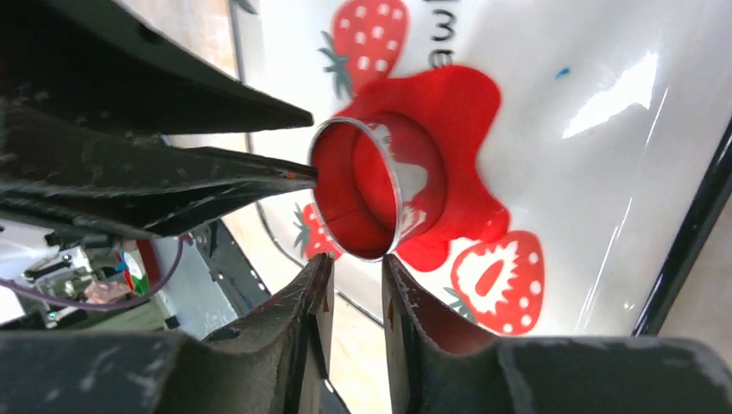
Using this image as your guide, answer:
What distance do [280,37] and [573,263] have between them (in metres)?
0.209

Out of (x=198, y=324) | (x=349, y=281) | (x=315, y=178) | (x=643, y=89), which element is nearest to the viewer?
(x=643, y=89)

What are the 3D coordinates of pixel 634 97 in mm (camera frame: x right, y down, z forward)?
(83, -35, 115)

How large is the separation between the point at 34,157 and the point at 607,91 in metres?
0.168

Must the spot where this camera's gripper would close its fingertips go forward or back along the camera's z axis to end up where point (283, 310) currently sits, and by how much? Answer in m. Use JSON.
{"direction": "back", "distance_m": 0.061}

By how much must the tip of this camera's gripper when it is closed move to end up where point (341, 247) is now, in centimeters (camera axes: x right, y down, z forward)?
(-0.9, 0.0, 4.8)

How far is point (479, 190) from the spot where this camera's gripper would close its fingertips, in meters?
0.064

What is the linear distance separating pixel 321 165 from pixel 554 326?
13.5 cm

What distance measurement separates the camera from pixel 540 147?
0.461 feet

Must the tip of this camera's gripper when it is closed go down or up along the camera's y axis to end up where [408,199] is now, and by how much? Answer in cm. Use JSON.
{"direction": "up", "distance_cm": 2.5}

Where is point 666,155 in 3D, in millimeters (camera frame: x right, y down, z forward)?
(92, -17, 113)

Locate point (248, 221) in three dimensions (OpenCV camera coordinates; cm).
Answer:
(-12.0, 1.2, 37.8)

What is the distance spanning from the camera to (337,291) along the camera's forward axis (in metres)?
0.290

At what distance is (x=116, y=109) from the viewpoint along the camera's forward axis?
145 mm

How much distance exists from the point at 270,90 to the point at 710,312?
260 mm

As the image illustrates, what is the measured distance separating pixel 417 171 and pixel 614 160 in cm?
7.2

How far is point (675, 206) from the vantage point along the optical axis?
116mm

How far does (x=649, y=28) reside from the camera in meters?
0.107

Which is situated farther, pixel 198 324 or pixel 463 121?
pixel 198 324

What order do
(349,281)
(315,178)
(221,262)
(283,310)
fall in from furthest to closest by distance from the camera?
1. (221,262)
2. (349,281)
3. (315,178)
4. (283,310)

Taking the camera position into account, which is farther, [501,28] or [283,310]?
[501,28]

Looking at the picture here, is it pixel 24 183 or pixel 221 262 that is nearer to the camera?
pixel 24 183

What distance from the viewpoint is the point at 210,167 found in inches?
5.65

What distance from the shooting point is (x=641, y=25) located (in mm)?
108

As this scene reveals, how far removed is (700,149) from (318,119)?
183 mm

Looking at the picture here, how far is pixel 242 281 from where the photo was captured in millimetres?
441

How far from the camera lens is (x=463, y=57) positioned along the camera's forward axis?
0.151 m
